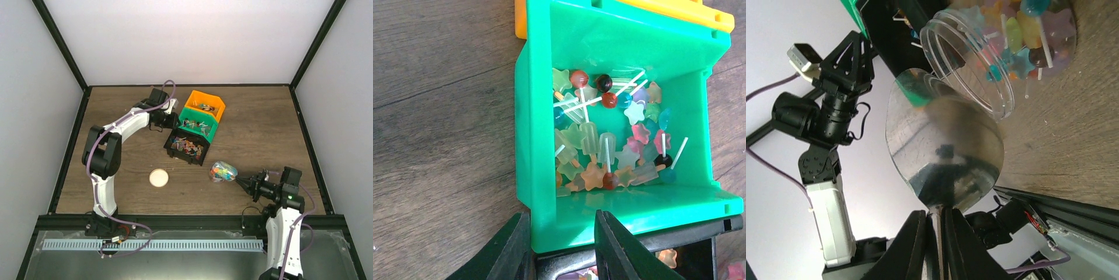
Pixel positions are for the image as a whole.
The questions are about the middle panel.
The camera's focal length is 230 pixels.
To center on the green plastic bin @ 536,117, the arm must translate left.
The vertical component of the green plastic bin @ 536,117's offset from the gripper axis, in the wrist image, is 0.040 metres up.
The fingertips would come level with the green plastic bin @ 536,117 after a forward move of 0.022 metres.
